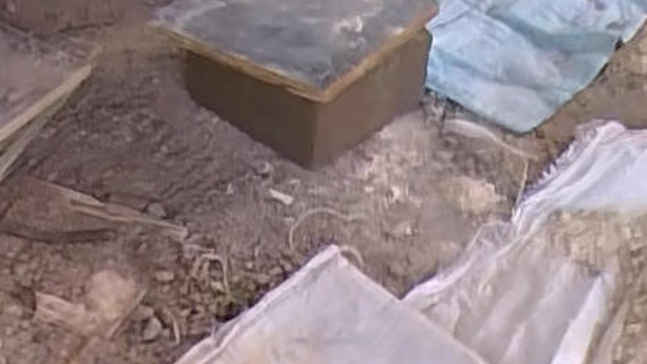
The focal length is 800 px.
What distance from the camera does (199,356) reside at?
655mm

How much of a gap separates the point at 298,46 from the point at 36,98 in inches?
11.55

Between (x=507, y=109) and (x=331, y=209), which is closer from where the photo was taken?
(x=331, y=209)

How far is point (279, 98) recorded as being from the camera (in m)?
0.80

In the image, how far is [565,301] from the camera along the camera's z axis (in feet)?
2.34

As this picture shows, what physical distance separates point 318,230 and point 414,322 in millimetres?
160

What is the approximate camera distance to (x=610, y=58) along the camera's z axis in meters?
1.05

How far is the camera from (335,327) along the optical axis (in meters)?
0.68

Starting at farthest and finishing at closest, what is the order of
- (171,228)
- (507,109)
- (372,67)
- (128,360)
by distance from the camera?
(507,109) → (372,67) → (171,228) → (128,360)

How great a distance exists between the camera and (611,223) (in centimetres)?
78.8

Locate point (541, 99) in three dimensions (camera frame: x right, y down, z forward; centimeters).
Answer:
(27.1, -10.3, 99.2)

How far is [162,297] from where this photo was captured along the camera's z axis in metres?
0.72

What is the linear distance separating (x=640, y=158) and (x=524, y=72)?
23.1 cm

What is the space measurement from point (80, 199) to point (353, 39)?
327 mm

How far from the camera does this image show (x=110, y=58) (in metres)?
1.00

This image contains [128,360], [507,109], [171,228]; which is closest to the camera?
[128,360]

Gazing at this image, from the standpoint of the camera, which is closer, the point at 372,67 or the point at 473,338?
the point at 473,338

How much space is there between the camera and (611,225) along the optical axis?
2.573ft

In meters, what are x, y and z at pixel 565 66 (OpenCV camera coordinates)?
(0.315, -0.151, 1.042)

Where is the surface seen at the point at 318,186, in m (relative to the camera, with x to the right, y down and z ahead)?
(-0.006, 0.004, 0.825)

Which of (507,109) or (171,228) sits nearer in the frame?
(171,228)

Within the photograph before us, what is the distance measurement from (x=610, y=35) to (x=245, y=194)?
59.5 cm

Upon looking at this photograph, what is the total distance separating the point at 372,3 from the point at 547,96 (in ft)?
0.84
